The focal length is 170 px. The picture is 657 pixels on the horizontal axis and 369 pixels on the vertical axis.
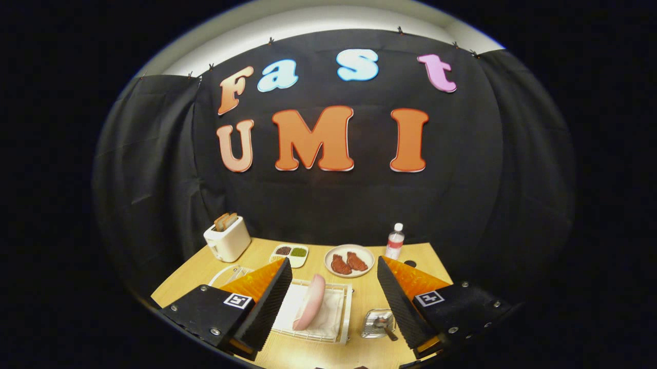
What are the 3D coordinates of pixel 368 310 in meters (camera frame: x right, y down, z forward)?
(0.103, 0.401, 0.361)

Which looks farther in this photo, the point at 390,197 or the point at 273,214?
the point at 273,214

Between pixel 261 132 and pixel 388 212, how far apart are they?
0.711 meters

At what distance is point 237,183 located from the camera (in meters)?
0.802

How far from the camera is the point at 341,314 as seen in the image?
0.348 metres

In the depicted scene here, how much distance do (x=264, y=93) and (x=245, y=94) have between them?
0.124m

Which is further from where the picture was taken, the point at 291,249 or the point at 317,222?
the point at 317,222

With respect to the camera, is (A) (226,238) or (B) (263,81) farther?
(B) (263,81)

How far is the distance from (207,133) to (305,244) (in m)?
0.933

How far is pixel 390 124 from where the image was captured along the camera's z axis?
0.580 meters

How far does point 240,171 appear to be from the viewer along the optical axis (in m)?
0.776

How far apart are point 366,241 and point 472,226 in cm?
57.6

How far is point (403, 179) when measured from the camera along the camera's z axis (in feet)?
2.095

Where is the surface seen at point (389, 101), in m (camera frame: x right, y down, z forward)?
(0.222, -0.410, 0.551)

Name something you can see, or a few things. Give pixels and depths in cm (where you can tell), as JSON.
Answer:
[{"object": "pink plate", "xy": [311, 302]}, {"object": "small metal basket", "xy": [370, 328]}, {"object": "wire stand", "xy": [229, 273]}, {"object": "white toaster", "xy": [227, 239], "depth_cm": 52.5}, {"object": "clear bottle", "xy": [394, 241]}, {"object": "white wire dish rack", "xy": [343, 320]}]

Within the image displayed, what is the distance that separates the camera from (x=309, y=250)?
0.678 meters

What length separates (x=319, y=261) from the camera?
2.006 ft

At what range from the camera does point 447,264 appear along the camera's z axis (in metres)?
0.704
